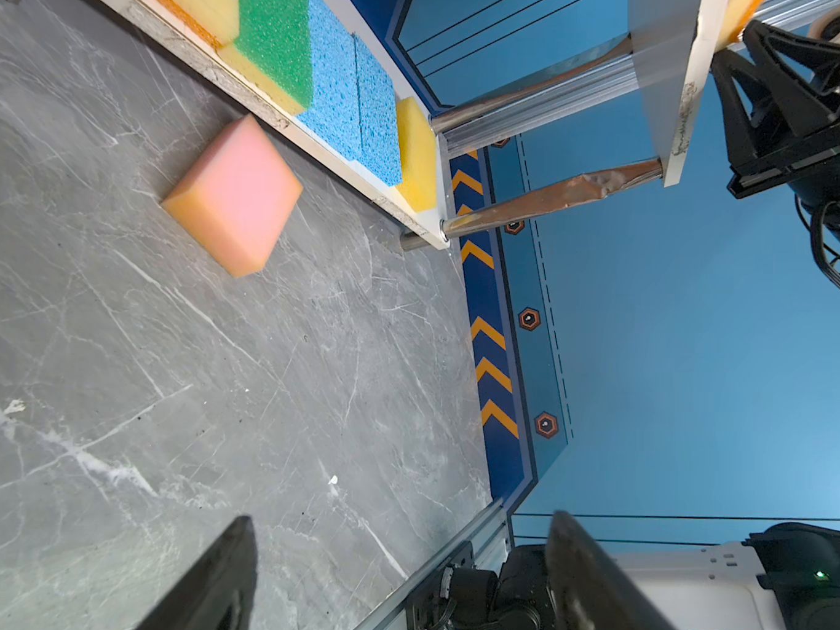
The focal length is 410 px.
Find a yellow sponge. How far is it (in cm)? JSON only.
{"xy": [416, 137], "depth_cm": 47.4}
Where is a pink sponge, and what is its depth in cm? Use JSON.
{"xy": [232, 202], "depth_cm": 29.1}
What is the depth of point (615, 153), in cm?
82.1
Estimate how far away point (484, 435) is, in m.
0.850
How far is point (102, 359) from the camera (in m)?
0.230
